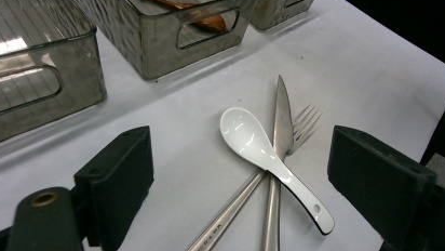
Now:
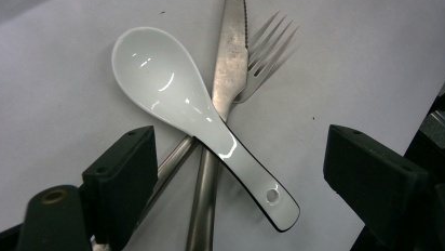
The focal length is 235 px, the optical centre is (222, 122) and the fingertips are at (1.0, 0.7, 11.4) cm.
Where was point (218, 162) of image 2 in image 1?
[280, 187]
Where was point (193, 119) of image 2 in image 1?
[264, 159]
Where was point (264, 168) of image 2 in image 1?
[310, 191]
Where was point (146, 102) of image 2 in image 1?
[237, 148]
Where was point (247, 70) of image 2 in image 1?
[293, 136]
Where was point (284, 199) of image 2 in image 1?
[324, 212]
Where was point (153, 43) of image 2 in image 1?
[242, 117]
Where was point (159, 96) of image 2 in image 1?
[245, 146]
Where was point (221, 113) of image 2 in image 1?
[279, 158]
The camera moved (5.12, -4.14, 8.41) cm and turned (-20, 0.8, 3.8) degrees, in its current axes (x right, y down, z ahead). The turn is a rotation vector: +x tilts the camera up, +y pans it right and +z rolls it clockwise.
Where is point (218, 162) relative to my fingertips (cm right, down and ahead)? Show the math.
Same point in image 1: (280, 187)
Lens distortion: small
With the camera's turn undone = (280, 187) rotated by (20, -0.8, -3.8) degrees = (276, 100)
Disparity in y = 100 - 162 = -62 px
Pixels from centre = 100 - 122 = -22 px
Depth = (focal length × move down - pixels from centre × move ahead) / disparity = (235 × (-4.14) - (-22) × 8.41) / (-62) = (-972.9 - (-185.02)) / (-62) = -787.88 / (-62) = 12.7 cm
Right of the camera = (x - centre x) × depth / focal length = (218 - 222) × 12.7 / 235 = -0.2 cm
Down from the camera = (y - centre y) × depth / focal length = (162 - 122) × 12.7 / 235 = 2.2 cm
From the fingertips = (right, down, depth) - fingertips = (-0.2, 2.2, 12.7) - (1.0, 0.7, 11.4) = (-1.2, 1.5, 1.3) cm
Between the fingers? maybe
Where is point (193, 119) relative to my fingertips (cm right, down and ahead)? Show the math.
Same point in image 1: (264, 159)
Lens distortion: small
With the camera's turn undone = (264, 159) rotated by (20, -0.8, -3.8) degrees = (261, 73)
Disparity in x = 261 - 193 = 68 px
Pixels from centre = 261 - 222 = 39 px
Depth = (focal length × move right - pixels from centre × move ahead) / disparity = (235 × 5.12 - 39 × 8.41) / 68 = (1203.2 - 327.99) / 68 = 875.21 / 68 = 12.9 cm
Right of the camera = (x - centre x) × depth / focal length = (193 - 222) × 12.9 / 235 = -1.6 cm
Down from the camera = (y - centre y) × depth / focal length = (119 - 122) × 12.9 / 235 = -0.2 cm
From the fingertips = (right, down, depth) - fingertips = (-1.6, -0.2, 12.9) - (1.0, 0.7, 11.4) = (-2.6, -0.9, 1.5) cm
Between the fingers? no
